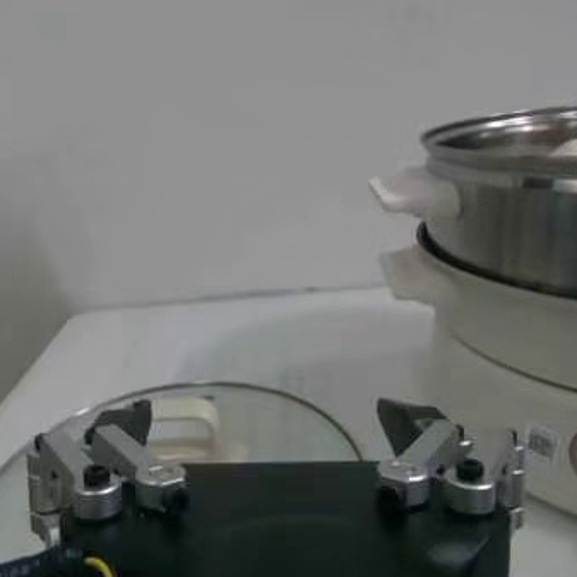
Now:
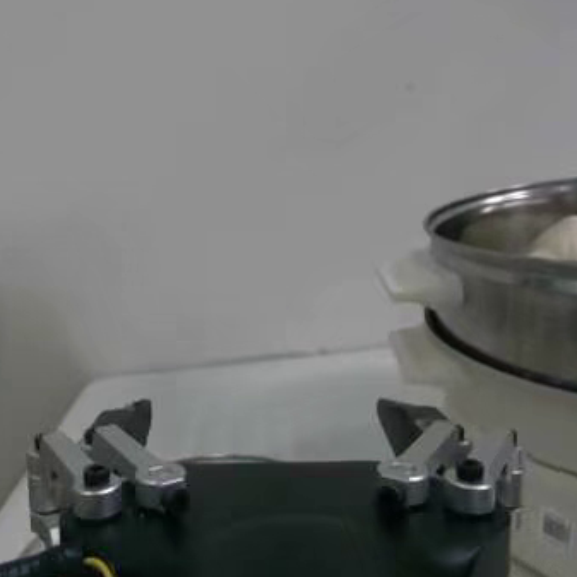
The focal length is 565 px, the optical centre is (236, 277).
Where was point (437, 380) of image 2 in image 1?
[426, 296]
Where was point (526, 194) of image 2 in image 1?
[528, 120]
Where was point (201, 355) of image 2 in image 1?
[186, 292]
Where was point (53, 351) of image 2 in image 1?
[36, 285]
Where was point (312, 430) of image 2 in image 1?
[296, 362]
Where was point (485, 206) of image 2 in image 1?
[485, 130]
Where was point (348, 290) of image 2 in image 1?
[338, 228]
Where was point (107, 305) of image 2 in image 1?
[90, 238]
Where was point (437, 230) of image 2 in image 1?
[434, 145]
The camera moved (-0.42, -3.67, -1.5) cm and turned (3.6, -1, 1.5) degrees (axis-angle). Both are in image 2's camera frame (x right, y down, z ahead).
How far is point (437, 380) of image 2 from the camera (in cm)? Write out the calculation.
Match in image 1: (426, 296)
Lens distortion: small
Corrected for the turn = (426, 296) rotated by (-3.6, 1, -1.5) degrees = (439, 327)
Shift in y = 327 - 380 = -53 px
Pixels from centre = 327 - 277 = 50 px
Depth = (focal length · move down - pixels from centre · move ahead) / shift = (565 · (-3.67) - 50 · (-1.5)) / (-53) = (-2073.55 - (-75)) / (-53) = -1998.55 / (-53) = 37.7 cm
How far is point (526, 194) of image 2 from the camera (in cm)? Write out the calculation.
Match in image 1: (528, 120)
Lens distortion: small
Corrected for the turn = (528, 120) rotated by (-3.6, 1, -1.5) degrees = (532, 149)
Shift in y = 149 - 194 = -45 px
Pixels from centre = 149 - 277 = -128 px
Depth = (focal length · move down - pixels from centre · move ahead) / shift = (565 · (-3.67) - (-128) · (-1.5)) / (-45) = (-2073.55 - 192) / (-45) = -2265.55 / (-45) = 50.3 cm
